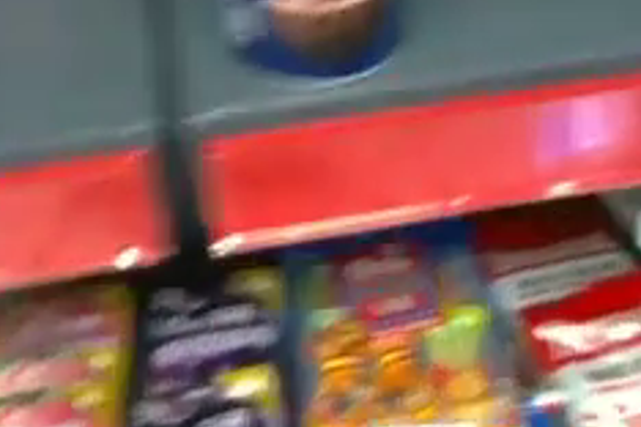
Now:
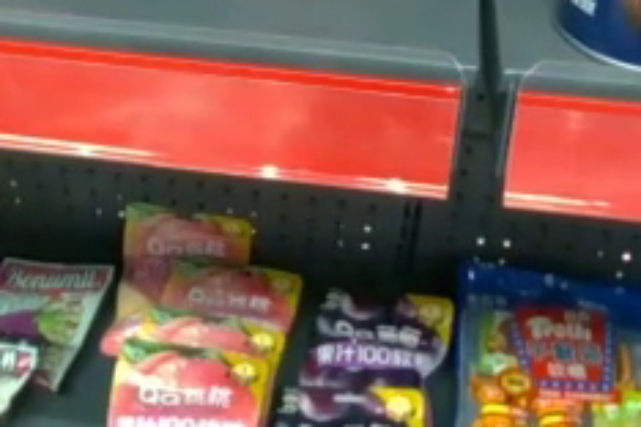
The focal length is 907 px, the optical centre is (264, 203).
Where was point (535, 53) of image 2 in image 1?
[212, 92]
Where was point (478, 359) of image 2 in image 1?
[308, 319]
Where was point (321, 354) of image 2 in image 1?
[161, 357]
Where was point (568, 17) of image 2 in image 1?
[238, 45]
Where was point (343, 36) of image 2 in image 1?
[17, 129]
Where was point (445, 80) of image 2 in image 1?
[124, 149]
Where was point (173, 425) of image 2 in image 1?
out of view
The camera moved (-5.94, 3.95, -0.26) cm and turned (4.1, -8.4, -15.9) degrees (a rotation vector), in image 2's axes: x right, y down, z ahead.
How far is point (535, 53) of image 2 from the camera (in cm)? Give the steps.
In image 1: (212, 92)
Lens distortion: small
With the camera's turn undone = (212, 92) rotated by (-4.1, 8.4, 15.9) degrees = (367, 165)
Shift in x = 367 − 535 = -168 px
Pixels from centre = 367 − 264 = 103 px
Depth = (focal length × move right − pixels from centre × move ahead) / shift = (907 × (-5.94) − 103 × (-0.26)) / (-168) = (-5387.58 − (-26.78)) / (-168) = -5360.8 / (-168) = 31.9 cm
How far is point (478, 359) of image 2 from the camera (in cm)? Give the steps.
In image 1: (308, 319)
Lens distortion: small
With the camera's turn undone = (308, 319) rotated by (-4.1, 8.4, 15.9) degrees = (399, 414)
Shift in x = 399 − 478 = -79 px
Pixels from centre = 399 − 264 = 135 px
Depth = (focal length × move right − pixels from centre × move ahead) / shift = (907 × (-5.94) − 135 × (-0.26)) / (-79) = (-5387.58 − (-35.1)) / (-79) = -5352.48 / (-79) = 67.8 cm
